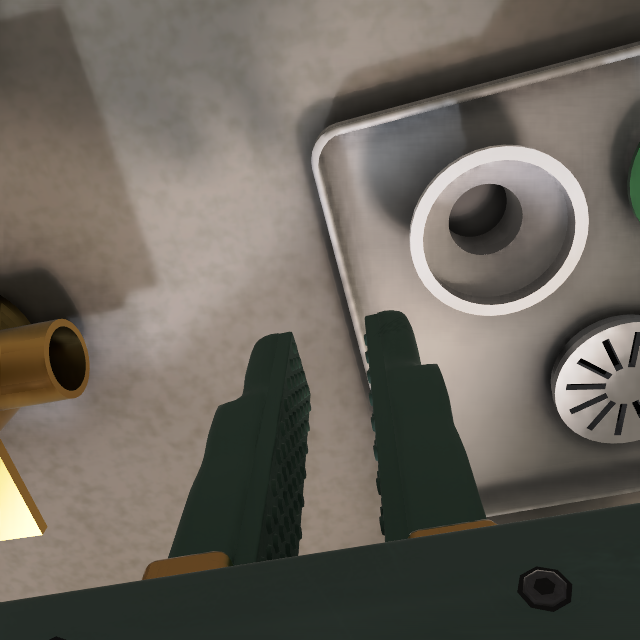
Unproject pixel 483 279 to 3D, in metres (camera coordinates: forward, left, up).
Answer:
(0.212, -0.059, 0.015)

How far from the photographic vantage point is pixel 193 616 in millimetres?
61

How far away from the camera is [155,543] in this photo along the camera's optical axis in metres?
0.317

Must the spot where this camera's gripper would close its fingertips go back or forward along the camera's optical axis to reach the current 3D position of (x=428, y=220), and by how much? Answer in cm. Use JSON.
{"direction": "forward", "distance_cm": 4.9}

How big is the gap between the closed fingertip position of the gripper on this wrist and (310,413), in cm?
13.1

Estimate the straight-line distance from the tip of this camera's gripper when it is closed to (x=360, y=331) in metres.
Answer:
0.088

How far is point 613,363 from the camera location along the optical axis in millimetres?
258

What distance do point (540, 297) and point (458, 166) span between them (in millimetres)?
54

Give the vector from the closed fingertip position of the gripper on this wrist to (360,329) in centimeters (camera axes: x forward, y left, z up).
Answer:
(8.7, -1.2, 0.5)

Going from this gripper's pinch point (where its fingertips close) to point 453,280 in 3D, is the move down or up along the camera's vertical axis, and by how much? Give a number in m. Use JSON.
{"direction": "up", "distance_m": 0.023}

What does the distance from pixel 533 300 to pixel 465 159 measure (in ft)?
0.180

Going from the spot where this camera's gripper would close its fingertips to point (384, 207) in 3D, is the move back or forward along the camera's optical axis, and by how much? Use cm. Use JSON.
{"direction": "forward", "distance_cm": 7.9}

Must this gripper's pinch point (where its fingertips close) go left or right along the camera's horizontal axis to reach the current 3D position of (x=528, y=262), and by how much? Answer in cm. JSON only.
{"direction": "right", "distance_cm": 6.9}

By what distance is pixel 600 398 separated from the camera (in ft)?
0.835

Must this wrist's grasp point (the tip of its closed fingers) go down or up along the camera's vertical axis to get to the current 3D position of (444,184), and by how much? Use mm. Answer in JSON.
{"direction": "up", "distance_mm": 52}

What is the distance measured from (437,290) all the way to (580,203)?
0.171ft

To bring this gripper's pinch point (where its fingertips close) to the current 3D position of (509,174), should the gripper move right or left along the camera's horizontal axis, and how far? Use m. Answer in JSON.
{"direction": "right", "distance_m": 0.059}

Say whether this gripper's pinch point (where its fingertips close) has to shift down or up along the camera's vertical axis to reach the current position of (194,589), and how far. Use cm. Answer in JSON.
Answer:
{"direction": "down", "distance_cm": 2.0}

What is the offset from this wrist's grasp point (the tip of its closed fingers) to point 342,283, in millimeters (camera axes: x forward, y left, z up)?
(79, -5, 24)

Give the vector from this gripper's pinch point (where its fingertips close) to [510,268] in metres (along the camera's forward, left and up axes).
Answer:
(0.059, -0.064, 0.028)
